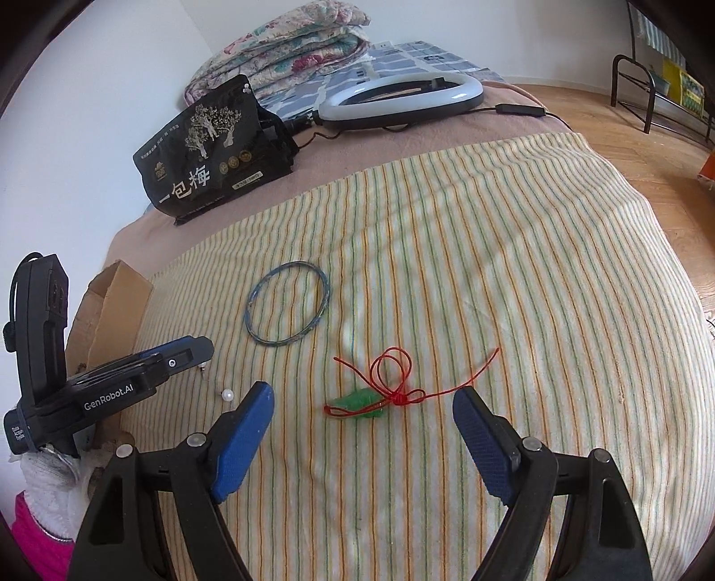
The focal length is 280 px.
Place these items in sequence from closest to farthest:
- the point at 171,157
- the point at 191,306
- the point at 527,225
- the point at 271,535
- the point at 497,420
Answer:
the point at 497,420, the point at 271,535, the point at 527,225, the point at 191,306, the point at 171,157

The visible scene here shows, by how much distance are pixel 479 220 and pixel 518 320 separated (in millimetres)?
79

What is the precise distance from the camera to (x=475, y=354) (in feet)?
0.45

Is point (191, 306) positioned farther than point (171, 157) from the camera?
No

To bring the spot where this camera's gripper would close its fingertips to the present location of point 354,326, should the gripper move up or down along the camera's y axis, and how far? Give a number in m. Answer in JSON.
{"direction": "up", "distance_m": 0.027}

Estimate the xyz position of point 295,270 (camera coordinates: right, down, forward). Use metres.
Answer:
(-0.050, -0.032, 0.208)

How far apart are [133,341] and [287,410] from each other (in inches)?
10.09

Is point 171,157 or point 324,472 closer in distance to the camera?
point 324,472

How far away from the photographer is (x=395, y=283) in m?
0.17

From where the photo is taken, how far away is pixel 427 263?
0.17 metres

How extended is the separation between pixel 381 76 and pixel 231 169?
502 mm

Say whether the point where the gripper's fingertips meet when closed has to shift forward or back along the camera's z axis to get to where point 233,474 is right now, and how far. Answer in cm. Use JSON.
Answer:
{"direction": "back", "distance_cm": 6.3}

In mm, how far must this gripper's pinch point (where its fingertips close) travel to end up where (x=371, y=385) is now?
17

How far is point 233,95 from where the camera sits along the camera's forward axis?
0.727 ft

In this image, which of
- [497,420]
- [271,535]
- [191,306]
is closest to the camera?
[497,420]

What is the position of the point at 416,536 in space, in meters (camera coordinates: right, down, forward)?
(0.028, 0.112, 0.101)

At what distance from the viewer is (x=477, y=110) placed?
255mm

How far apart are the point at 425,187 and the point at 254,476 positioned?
0.25 meters

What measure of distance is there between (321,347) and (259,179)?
25.7 centimetres

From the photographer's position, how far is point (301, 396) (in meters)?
0.16

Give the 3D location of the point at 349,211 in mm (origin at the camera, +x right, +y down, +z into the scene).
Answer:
(-9, -84, 221)

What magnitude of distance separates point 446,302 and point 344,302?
64mm

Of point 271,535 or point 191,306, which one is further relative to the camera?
point 191,306

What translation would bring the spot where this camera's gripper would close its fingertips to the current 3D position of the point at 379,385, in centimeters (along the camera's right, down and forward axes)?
(0.9, 0.4, 1.6)

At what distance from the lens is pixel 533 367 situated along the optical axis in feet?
0.40

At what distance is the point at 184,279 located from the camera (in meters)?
0.27

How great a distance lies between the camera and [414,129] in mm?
270
